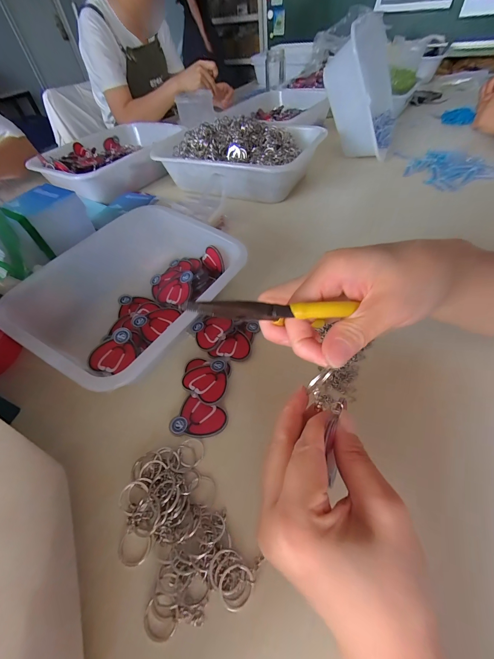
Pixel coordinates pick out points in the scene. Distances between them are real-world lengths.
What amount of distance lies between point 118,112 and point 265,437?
1.221 metres

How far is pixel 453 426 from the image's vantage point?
9.38 inches

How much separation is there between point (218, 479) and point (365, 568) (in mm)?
148

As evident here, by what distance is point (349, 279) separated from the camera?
0.499 ft

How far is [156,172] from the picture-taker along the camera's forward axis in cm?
65.2

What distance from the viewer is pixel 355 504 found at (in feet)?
0.442

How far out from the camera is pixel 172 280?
37.0 cm

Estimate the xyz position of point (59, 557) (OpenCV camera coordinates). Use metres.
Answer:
(-0.125, 0.153, 0.182)

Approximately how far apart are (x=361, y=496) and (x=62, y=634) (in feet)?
0.641

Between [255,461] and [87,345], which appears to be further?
[87,345]

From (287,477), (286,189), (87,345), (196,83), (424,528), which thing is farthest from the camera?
(196,83)

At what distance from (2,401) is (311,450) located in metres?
0.322

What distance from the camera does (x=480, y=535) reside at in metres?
0.195

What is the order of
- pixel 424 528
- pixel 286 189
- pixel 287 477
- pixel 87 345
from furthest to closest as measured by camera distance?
pixel 286 189 → pixel 87 345 → pixel 424 528 → pixel 287 477

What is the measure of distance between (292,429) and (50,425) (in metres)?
0.263

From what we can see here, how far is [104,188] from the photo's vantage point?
0.583 metres

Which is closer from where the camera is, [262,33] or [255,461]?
[255,461]

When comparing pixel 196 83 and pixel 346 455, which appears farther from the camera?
pixel 196 83

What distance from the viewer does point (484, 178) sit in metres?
0.535

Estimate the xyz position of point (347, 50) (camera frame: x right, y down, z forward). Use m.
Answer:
(0.188, -0.523, 0.511)

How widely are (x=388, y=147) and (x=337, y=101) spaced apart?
15.8 centimetres

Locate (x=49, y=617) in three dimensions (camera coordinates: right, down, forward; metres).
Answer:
(-0.113, 0.164, 0.155)

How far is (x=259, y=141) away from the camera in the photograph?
0.570m
